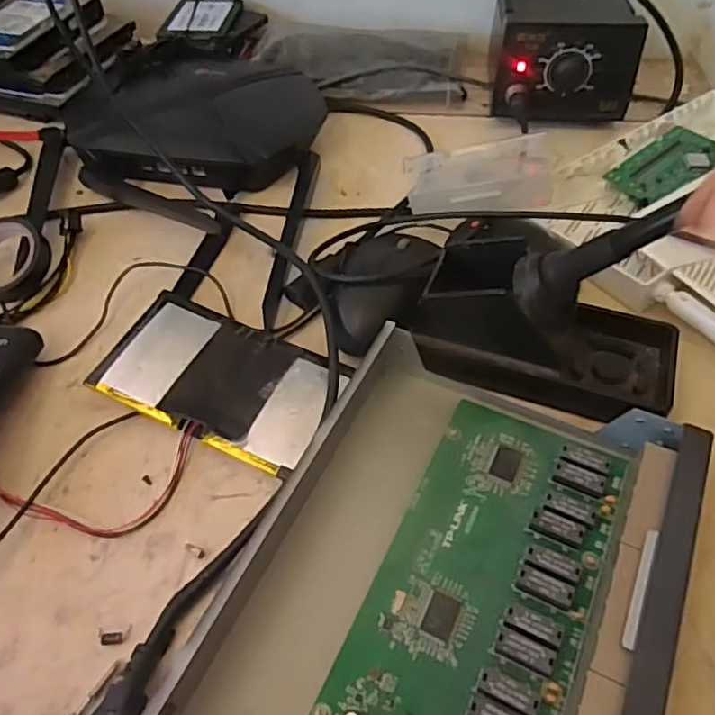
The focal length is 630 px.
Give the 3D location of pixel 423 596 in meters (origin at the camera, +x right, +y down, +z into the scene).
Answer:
(0.031, 0.113, 0.306)

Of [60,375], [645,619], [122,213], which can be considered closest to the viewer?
[645,619]

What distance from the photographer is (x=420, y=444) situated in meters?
0.38

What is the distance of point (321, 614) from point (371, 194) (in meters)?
0.32

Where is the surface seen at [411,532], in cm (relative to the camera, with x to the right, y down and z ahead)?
(2.7, 8.9, 32.6)

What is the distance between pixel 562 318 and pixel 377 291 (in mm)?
113

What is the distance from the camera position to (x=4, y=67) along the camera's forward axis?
20.98 inches

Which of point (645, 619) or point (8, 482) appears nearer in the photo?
point (645, 619)

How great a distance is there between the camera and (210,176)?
19.80 inches

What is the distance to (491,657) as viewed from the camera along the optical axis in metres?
0.29

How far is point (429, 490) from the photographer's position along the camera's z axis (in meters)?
0.34

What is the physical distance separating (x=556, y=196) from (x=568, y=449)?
0.707 feet

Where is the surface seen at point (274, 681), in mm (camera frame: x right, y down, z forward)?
(-39, 149, 296)

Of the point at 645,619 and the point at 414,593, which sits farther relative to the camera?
the point at 414,593

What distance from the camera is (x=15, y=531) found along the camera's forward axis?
0.33m

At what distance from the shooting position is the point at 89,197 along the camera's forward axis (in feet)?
1.70

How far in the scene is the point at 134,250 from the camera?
472 millimetres

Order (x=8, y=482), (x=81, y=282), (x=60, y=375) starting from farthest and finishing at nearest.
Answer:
(x=81, y=282), (x=60, y=375), (x=8, y=482)

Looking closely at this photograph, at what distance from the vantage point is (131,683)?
280 millimetres

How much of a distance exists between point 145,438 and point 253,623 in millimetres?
127

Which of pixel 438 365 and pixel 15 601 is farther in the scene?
pixel 438 365

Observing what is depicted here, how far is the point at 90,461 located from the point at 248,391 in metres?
0.10

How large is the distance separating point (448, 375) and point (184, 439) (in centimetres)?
16.0
